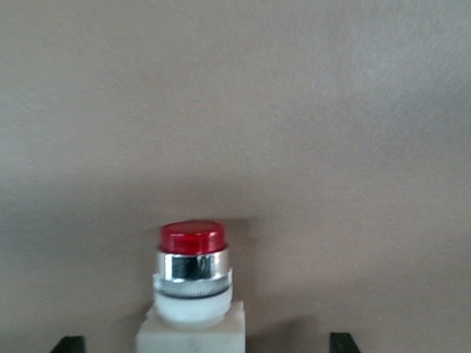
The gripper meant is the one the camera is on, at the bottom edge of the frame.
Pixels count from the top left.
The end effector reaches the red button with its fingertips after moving 0.5 cm to the left, 4.6 cm up and 1.8 cm back.
